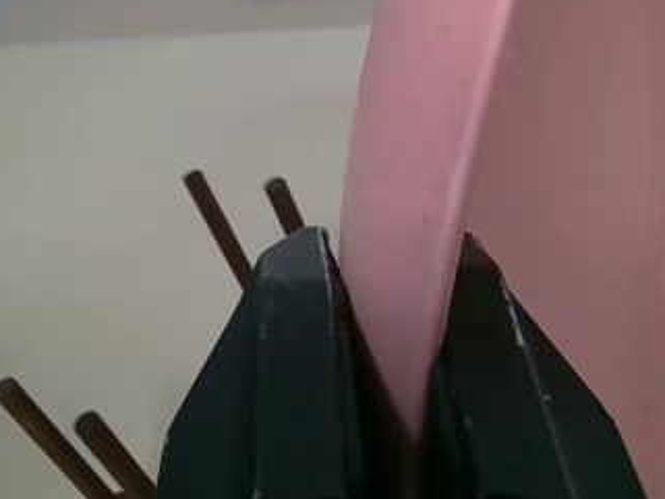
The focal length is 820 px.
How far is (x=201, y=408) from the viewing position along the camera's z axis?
0.213 ft

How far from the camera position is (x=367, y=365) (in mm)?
72

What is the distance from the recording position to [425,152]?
6.7cm

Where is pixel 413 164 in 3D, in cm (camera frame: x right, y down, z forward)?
(0.7, -0.7, 6.8)

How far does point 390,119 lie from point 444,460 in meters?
0.028

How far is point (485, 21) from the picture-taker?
0.064 m

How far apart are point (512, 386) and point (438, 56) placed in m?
0.027

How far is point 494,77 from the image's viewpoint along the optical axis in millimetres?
64

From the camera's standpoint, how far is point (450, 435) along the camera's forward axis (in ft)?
0.211

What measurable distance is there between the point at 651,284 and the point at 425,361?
0.454 feet

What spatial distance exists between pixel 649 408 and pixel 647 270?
3.0 centimetres

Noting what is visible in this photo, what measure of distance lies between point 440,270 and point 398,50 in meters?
0.019

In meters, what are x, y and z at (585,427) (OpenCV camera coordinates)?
(0.019, 0.014, 0.065)

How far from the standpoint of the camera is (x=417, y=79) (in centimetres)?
6.8

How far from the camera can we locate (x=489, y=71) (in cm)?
6.4

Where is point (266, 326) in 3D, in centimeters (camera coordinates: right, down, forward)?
(-0.6, 0.6, 6.9)

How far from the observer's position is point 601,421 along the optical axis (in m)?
0.066
